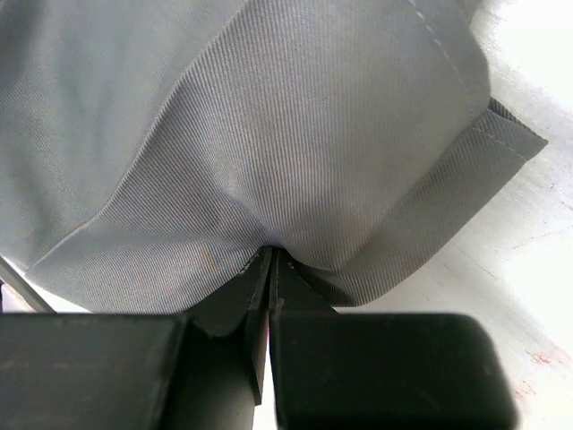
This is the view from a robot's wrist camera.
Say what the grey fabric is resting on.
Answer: The grey fabric is resting on a pale, whitish surface with a few reddish marks.
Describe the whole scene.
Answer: A grey piece of ribbed fabric with visible seams lies bunched up on a pale, slightly marked surface. Dark gripper fingers reach in from the bottom of the view and meet at the fabric's lower edge.
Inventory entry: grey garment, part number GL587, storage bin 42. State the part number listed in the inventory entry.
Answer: The part number listed is GL587.
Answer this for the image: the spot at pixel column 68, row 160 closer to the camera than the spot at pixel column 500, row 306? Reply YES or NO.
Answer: NO
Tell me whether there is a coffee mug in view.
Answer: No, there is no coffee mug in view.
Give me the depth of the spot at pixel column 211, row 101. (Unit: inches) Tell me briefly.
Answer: Approximately 5.0 inches.
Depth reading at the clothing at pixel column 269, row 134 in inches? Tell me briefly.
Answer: 4.9 inches, roughly.
